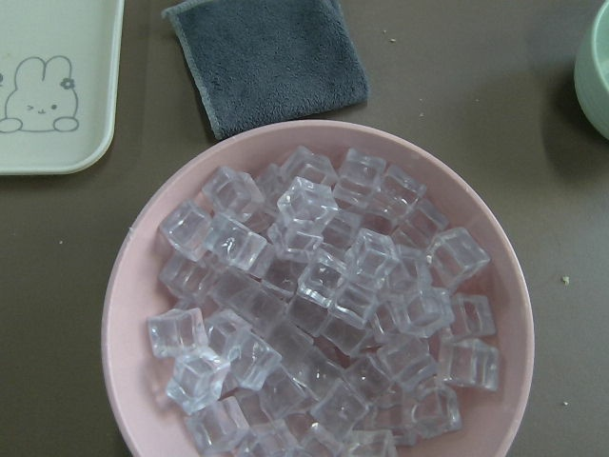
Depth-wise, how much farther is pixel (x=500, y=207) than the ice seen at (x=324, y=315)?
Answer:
7.4 cm
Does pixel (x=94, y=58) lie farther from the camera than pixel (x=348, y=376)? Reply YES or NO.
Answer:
YES
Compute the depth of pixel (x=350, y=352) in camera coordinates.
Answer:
24.6 cm
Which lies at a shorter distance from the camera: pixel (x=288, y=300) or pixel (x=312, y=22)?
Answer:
Pixel (x=288, y=300)
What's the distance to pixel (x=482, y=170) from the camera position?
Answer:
32.8 cm
